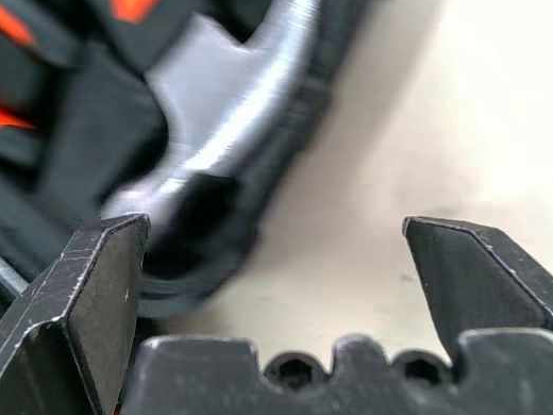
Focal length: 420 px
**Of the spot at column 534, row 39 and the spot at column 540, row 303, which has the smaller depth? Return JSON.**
{"result": "spot at column 540, row 303"}

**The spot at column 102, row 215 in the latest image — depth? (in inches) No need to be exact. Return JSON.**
{"result_in": 5}

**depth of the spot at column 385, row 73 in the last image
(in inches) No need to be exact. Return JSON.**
{"result_in": 5}

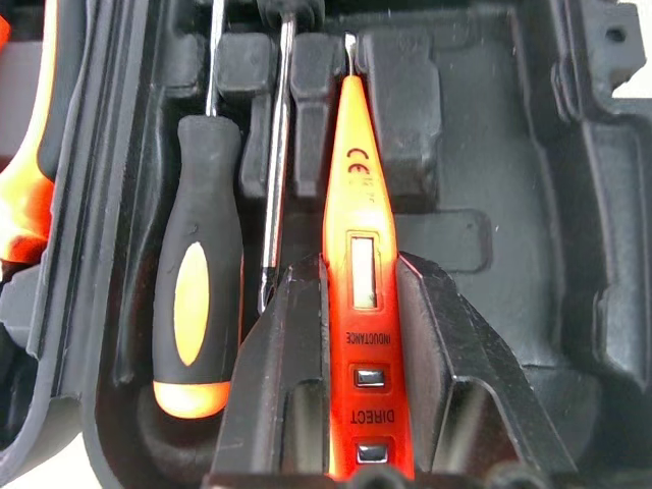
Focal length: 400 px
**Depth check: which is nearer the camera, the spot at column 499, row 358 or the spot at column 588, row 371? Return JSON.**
{"result": "spot at column 499, row 358"}

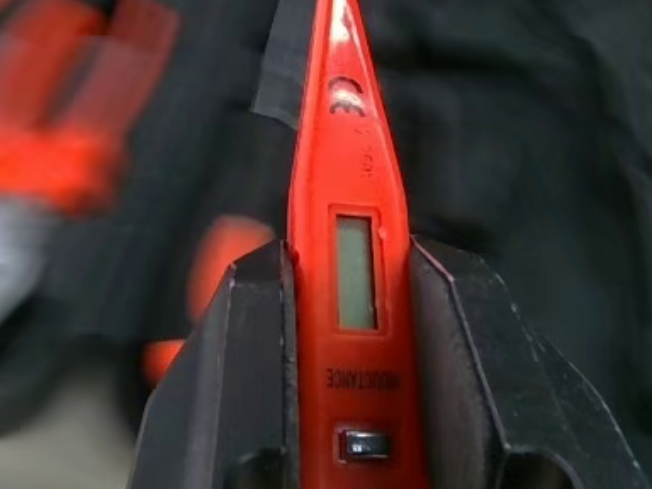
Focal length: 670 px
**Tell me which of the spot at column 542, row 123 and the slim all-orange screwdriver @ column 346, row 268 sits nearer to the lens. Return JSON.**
{"result": "slim all-orange screwdriver @ column 346, row 268"}

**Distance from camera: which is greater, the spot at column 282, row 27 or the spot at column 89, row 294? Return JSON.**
{"result": "spot at column 282, row 27"}

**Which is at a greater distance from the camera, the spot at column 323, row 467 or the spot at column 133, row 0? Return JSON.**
{"result": "spot at column 133, row 0"}

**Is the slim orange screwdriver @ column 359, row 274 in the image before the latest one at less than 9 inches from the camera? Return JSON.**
{"result": true}

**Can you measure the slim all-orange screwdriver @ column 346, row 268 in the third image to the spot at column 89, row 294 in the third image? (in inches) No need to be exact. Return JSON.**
{"result_in": 4}

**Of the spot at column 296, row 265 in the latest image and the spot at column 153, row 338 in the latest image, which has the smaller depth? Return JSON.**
{"result": "spot at column 296, row 265 in the latest image"}

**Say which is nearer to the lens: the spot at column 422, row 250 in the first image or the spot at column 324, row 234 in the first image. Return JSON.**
{"result": "spot at column 422, row 250 in the first image"}

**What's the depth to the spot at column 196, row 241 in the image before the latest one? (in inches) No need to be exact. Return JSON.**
{"result_in": 4}

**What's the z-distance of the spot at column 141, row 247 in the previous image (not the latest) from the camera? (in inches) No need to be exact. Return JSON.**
{"result_in": 4}

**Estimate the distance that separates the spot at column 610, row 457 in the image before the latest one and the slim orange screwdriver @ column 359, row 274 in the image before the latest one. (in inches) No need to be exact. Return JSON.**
{"result_in": 3}

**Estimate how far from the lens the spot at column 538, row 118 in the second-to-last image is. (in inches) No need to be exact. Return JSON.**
{"result_in": 5}

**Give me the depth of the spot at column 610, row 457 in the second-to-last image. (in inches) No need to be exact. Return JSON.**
{"result_in": 4}

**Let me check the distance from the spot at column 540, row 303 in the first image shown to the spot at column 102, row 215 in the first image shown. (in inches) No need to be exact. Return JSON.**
{"result_in": 4}

